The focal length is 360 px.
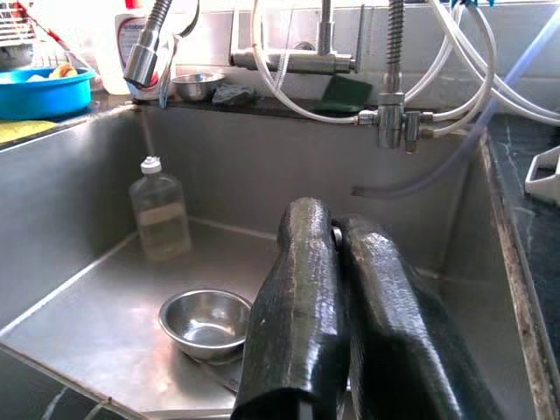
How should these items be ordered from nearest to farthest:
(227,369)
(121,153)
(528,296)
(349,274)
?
(349,274) → (528,296) → (227,369) → (121,153)

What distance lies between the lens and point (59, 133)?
48.4cm

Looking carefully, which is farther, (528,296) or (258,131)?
(258,131)

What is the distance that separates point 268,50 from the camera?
49.4 centimetres

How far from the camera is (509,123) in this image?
0.394 meters

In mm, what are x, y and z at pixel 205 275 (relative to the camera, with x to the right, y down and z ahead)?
(-119, 112, 549)

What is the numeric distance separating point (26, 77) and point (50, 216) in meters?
0.251

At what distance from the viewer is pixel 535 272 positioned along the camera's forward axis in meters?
0.191

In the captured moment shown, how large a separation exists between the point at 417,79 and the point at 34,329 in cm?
61.0

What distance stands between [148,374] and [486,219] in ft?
1.283

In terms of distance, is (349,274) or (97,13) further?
(97,13)

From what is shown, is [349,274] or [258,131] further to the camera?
[258,131]

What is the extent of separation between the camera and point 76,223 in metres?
0.527

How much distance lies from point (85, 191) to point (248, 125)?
0.887ft

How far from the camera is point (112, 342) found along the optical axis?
1.452 ft

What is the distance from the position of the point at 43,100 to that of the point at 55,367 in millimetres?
358

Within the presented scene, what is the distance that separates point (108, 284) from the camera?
0.534m

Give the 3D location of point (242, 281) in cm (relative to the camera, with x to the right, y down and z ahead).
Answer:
(-5.8, 11.7, 53.1)

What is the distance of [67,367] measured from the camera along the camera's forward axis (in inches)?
16.23

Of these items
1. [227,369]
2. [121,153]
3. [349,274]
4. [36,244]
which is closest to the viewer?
[349,274]

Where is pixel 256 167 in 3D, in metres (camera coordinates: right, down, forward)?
(-0.039, -0.060, 0.568)

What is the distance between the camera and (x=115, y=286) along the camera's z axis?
0.530 m

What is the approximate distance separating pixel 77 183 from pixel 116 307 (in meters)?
0.194
